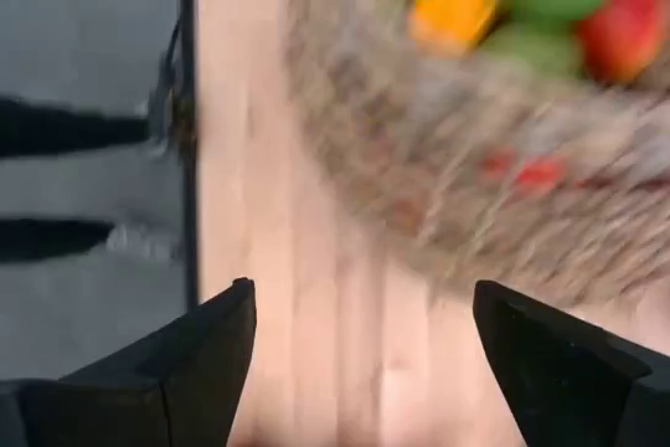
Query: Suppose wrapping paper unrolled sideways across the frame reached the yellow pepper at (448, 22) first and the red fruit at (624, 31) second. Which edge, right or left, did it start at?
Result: Left.
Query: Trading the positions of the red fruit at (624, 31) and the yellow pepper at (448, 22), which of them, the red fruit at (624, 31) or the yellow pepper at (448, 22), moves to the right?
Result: The yellow pepper.
